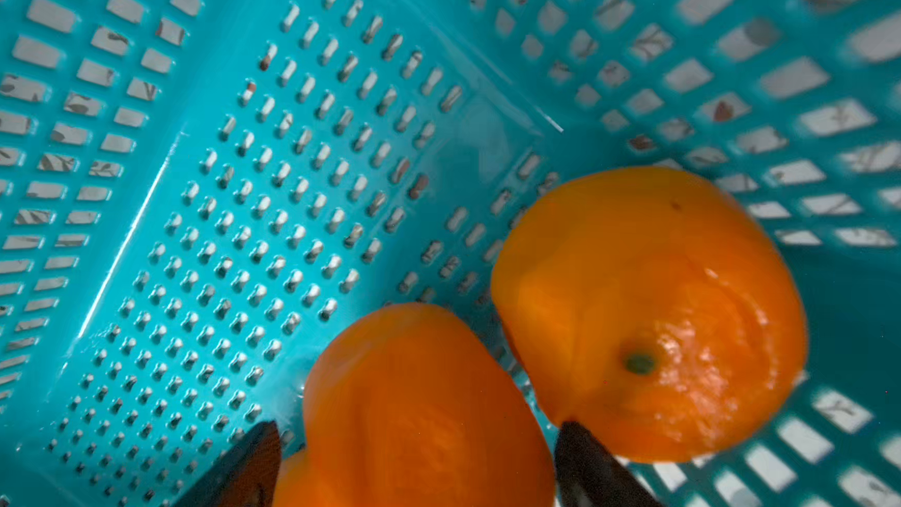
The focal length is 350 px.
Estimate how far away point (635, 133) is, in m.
0.11
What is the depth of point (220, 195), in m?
0.14
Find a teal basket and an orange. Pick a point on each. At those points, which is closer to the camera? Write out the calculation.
Teal basket: at (255, 137), depth ≈ 13.4 cm
Orange: at (428, 450), depth ≈ 8.2 cm
Comparison: 8.2 < 13.4
Answer: orange
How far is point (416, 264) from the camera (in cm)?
13.6
